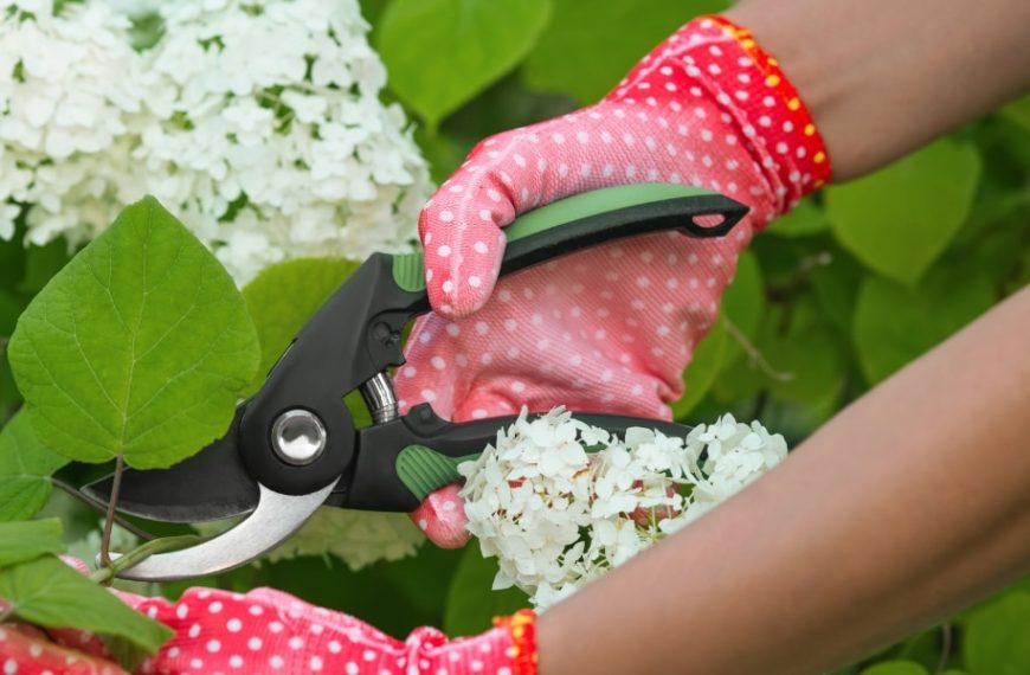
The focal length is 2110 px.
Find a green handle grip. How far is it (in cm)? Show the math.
Position in the image: (594, 223)
Opposite edges: (393, 268), (741, 204)
Size in the image = √((741 − 393)² + (268 − 204)²) = 354 px
Physical size ≈ 10.1 cm
Depth = focal length × physical size / size in the image = 2110 × 10.1 / 354 = 60.2 cm
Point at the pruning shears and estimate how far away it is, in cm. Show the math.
Position in the image: (358, 354)
Opposite edges: (121, 572), (699, 188)
Size in the image = √((699 − 121)² + (572 − 188)²) = 694 px
Physical size ≈ 19.4 cm
Depth = focal length × physical size / size in the image = 2110 × 19.4 / 694 = 59.0 cm
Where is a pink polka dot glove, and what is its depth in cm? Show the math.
Position in the image: (617, 283)
Opposite edges: (414, 518), (773, 59)
Size in the image = √((773 − 414)² + (518 − 59)²) = 583 px
Physical size ≈ 18.1 cm
Depth = focal length × physical size / size in the image = 2110 × 18.1 / 583 = 65.5 cm
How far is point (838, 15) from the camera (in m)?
0.70
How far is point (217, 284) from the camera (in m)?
0.55
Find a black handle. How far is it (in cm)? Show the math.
Position in the image: (403, 297)
Opposite edges: (239, 429), (694, 187)
Size in the image = √((694 − 239)² + (429 − 187)²) = 515 px
Physical size ≈ 14.4 cm
Depth = focal length × physical size / size in the image = 2110 × 14.4 / 515 = 59.0 cm
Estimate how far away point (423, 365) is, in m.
0.62
